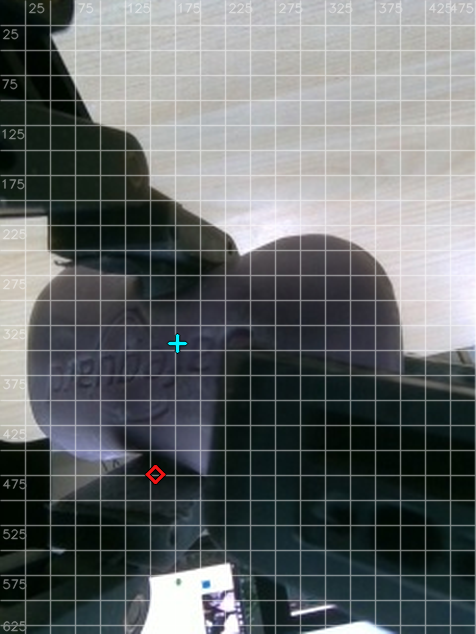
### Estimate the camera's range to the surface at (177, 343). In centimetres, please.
8.2 centimeters

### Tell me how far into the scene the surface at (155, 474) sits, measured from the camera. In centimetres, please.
8.7 centimeters

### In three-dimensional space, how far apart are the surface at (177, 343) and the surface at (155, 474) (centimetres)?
2.8 centimeters

